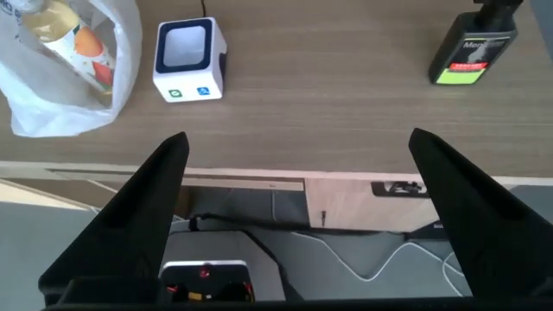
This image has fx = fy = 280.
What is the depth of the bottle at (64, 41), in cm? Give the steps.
Actual size: about 5.7 cm
Edge pixels: (54, 52), (83, 23)
Size in pixels = sqrt((83 - 54)^2 + (52 - 23)^2) = 41 px
Depth = focal length * actual size / size in pixels = 280 * 5.7 / 41 = 38.9 cm
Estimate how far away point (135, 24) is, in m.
0.481
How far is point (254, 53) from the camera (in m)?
0.486
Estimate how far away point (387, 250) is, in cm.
100.4
